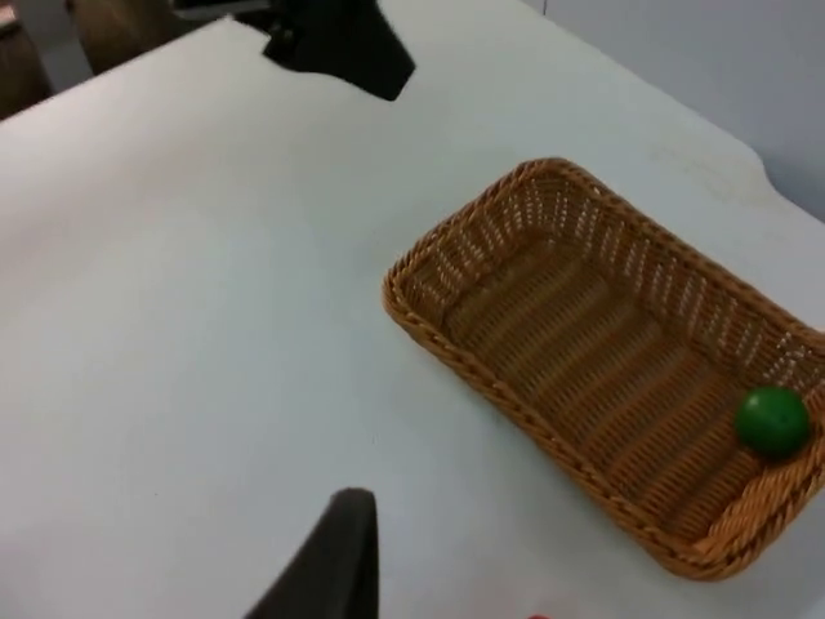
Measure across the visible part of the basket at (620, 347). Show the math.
Real span ≈ 29.8 cm
Edges: (472, 203), (803, 505)
Span in the image = sqrt((803 - 472)^2 + (505 - 203)^2) = 448 px
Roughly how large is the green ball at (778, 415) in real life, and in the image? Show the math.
Real span ≈ 4.3 cm
Edges: (757, 451), (792, 392)
Span in the image = sqrt((792 - 757)^2 + (451 - 392)^2) = 69 px
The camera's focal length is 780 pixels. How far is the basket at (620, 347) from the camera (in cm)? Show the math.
Depth = focal length * real span / span in the image = 780 * 29.8 / 448 = 51.9 cm
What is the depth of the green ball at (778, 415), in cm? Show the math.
Depth = focal length * real span / span in the image = 780 * 4.3 / 69 = 48.6 cm
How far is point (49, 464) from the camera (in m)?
0.537
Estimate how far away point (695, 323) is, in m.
0.569
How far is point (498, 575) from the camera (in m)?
0.492
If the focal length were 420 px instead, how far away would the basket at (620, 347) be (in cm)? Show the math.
Depth = focal length * real span / span in the image = 420 * 29.8 / 448 = 27.9 cm
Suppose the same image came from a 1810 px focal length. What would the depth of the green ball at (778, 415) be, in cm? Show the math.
Depth = focal length * real span / span in the image = 1810 * 4.3 / 69 = 112.8 cm
